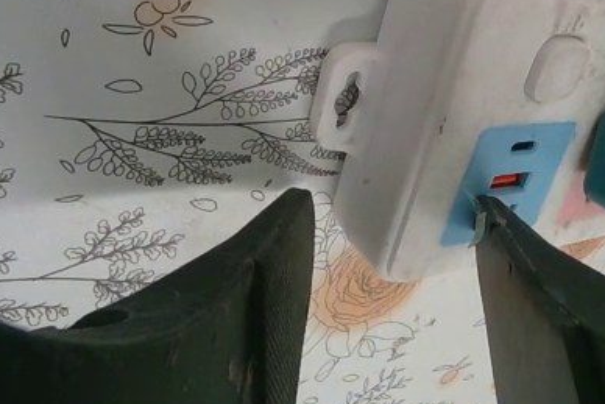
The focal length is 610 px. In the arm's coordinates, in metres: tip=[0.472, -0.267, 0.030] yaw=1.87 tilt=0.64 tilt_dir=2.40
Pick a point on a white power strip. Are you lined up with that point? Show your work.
White power strip: pixel (526, 47)
Where the gripper would land if it went straight down: (392, 204)
Offset right in the image ≈ 0.025 m
Offset up in the image ≈ 0.040 m
Image right, in the arm's axes = (cos(yaw), sin(yaw)) = (cos(1.87), sin(1.87)) = (-0.295, 0.956)
Image up, in the arm's axes = (-sin(yaw), cos(yaw)) = (-0.956, -0.295)
Move = offset right × image right + offset up × image up = 0.025 × (-0.295, 0.956) + 0.040 × (-0.956, -0.295) = (-0.046, 0.012) m
Target = tip + move = (0.472, -0.267) + (-0.046, 0.012) = (0.426, -0.255) m
Distance to move = √((-0.046)² + 0.012²) = 0.048 m
Lined up (within 0.02 m)? 0.048 ≥ 0.02, so no
